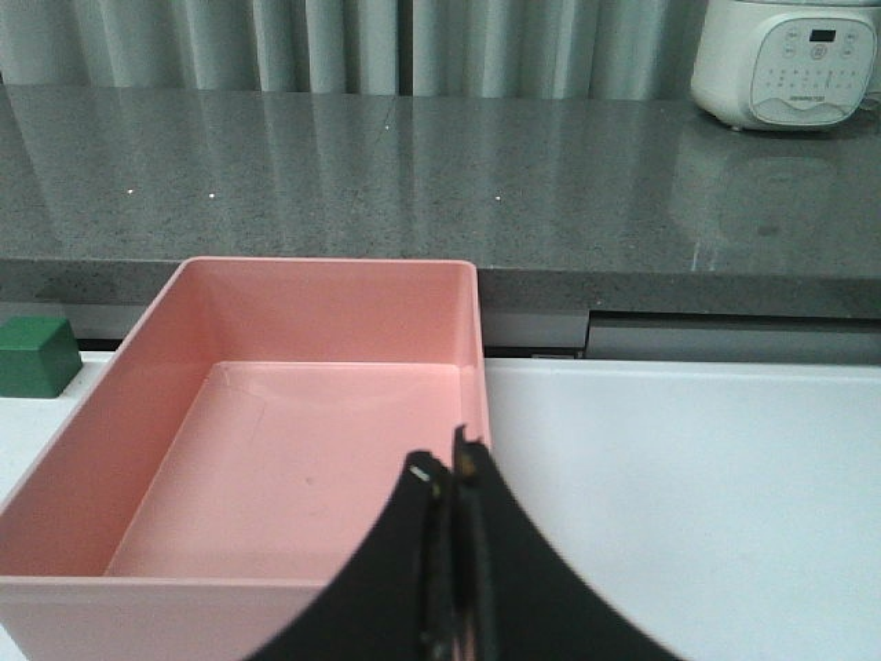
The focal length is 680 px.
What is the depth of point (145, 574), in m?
0.412
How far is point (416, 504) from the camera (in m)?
0.092
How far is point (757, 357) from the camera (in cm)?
62.6
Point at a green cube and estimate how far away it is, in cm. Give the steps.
Position in the image: (41, 361)
Edges: (41, 317), (41, 397)
Span in pixels = 397 - 317 = 80 px
Physical span ≈ 6.7 cm
Depth = focal length · physical span / span in pixels = 680 · 6.7 / 80 = 57.0 cm
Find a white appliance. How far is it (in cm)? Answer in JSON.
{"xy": [785, 65], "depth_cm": 87.5}
